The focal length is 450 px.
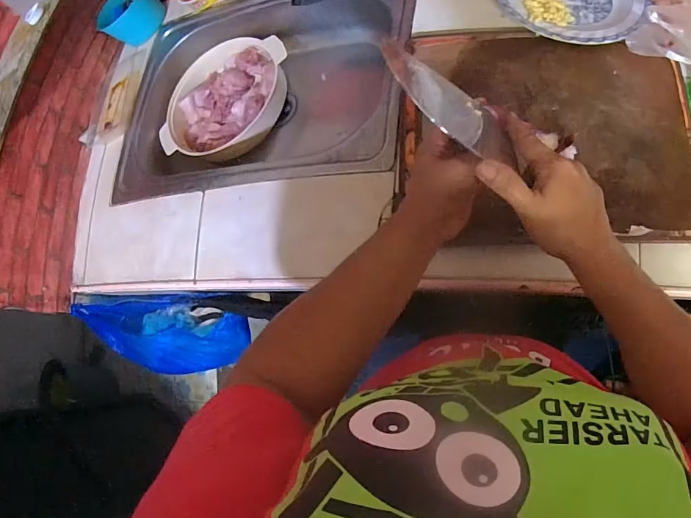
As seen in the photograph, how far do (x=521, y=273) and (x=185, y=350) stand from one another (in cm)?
77.5

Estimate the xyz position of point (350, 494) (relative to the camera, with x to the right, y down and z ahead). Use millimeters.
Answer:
(-3, 102, 180)

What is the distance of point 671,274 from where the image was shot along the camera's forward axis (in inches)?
17.04

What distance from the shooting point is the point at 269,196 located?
0.633m

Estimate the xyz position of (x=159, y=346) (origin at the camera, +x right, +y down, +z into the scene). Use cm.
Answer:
(-44.3, 17.8, 97.5)

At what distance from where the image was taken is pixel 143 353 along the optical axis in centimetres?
97.4

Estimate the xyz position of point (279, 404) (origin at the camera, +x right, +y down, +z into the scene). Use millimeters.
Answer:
(-49, 96, 296)

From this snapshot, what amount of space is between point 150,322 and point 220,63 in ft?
1.861

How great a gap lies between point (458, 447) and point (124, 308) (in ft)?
2.889

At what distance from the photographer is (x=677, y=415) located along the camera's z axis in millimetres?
254

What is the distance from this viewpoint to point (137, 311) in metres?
0.908

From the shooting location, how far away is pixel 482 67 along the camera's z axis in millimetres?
546

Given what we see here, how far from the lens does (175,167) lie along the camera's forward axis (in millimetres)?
823

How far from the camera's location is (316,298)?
1.152ft

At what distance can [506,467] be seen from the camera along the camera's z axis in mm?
199
